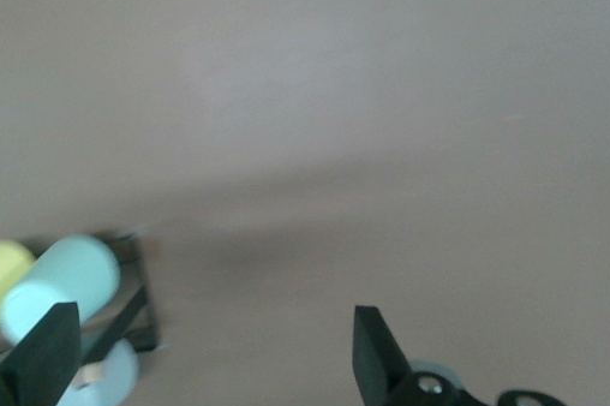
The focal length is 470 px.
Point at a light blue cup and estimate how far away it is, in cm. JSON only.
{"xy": [77, 270], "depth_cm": 40.4}
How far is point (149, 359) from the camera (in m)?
0.528
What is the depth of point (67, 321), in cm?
14.0
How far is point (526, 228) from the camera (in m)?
0.499
